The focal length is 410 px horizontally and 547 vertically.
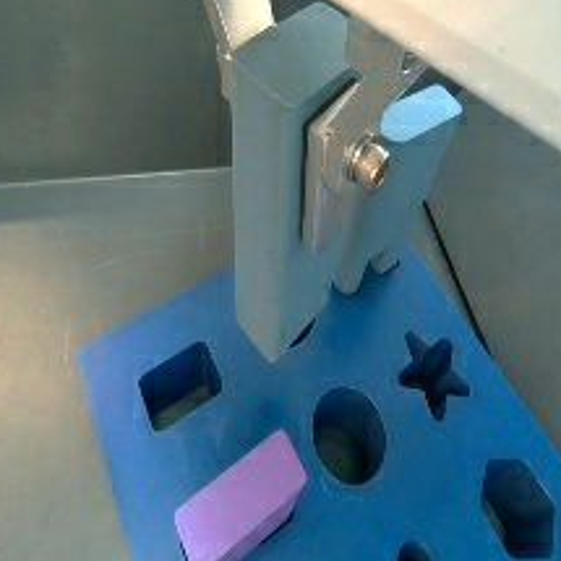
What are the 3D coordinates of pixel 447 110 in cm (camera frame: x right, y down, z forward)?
(8.7, -6.7, 21.2)

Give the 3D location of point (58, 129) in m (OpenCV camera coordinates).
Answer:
(-0.187, -0.096, 0.335)

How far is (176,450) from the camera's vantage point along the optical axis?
0.724 ft

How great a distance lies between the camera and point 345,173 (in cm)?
12.0

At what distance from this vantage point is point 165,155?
36.9 centimetres

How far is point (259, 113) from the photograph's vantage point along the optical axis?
0.391 feet

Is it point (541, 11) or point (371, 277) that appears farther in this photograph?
point (371, 277)

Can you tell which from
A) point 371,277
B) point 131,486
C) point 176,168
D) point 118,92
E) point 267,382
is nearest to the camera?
point 131,486

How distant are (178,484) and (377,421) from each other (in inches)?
4.63

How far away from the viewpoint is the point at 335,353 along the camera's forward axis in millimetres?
258

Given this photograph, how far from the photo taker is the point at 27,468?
0.25m

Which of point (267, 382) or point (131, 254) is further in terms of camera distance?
point (131, 254)

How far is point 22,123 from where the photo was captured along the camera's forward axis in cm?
32.6

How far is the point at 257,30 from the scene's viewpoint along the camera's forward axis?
0.414 feet

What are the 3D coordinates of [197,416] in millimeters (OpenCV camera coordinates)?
(-47, 58, 230)

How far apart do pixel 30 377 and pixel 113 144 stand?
0.16m

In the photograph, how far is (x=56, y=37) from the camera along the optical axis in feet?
0.99

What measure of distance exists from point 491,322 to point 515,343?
0.02 metres

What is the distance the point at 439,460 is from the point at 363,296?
8.9 centimetres

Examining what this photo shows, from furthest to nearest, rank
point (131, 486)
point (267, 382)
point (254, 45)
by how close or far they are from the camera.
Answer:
1. point (267, 382)
2. point (131, 486)
3. point (254, 45)

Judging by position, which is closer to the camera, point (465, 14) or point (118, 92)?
point (465, 14)

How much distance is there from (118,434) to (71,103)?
22.0 cm

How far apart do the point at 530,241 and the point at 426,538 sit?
201 millimetres
